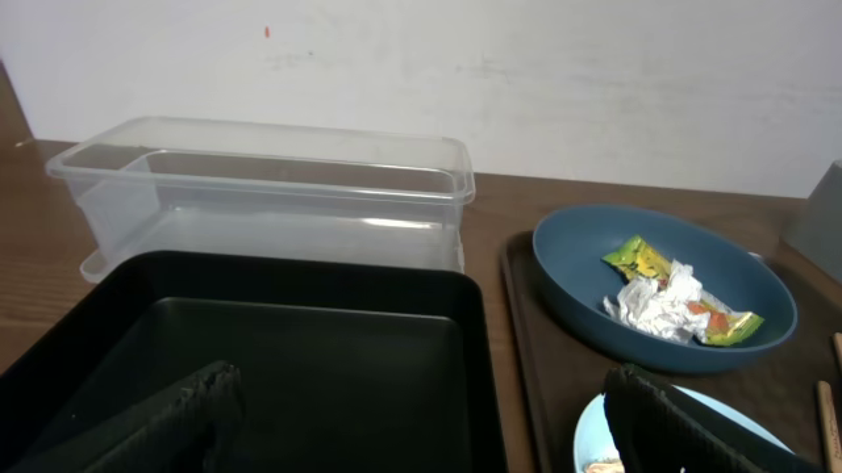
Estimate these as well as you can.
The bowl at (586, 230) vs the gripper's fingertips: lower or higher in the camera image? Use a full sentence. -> In the camera image, the bowl at (586, 230) appears higher than the gripper's fingertips.
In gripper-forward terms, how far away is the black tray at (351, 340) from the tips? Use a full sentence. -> Along the gripper's pointing direction, the black tray at (351, 340) lies ahead of the fingertips by 0.183 meters.
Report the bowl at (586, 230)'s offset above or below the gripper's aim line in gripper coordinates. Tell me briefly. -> The gripper should go 0.115 meters down.
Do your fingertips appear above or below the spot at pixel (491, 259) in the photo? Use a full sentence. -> In the photo, the fingertips are below the spot at pixel (491, 259).
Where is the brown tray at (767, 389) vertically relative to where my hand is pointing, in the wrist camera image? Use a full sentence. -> The gripper-frame vertical offset from the gripper line to the brown tray at (767, 389) comes out to 0.162 meters down.
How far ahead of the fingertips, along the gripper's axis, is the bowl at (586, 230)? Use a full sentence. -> Along the tool axis, the bowl at (586, 230) sits beyond the tool tip by 0.328 meters.
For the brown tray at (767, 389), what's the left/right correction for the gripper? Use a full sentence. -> In the left-right direction, the brown tray at (767, 389) is displaced from the claw by 0.249 meters to the right.
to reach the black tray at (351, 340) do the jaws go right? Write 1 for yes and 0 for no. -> 0
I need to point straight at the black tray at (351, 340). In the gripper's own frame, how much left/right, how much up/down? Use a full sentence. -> The gripper should go 0.054 meters to the left and 0.139 meters down.
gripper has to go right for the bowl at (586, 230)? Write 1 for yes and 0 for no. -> 1
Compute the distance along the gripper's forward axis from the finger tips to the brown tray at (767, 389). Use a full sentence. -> The gripper's remaining advance to be level with the brown tray at (767, 389) is 0.157 meters.
